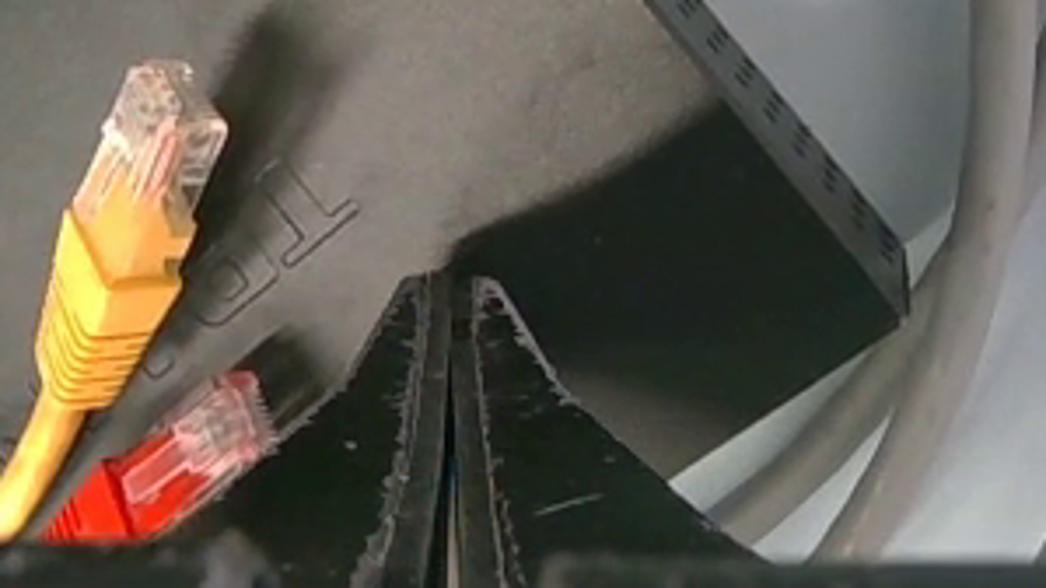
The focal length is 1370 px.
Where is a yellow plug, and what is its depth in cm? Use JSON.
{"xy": [124, 229], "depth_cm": 15.2}
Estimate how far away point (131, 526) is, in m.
0.17
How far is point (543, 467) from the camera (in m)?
0.09
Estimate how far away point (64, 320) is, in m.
0.16
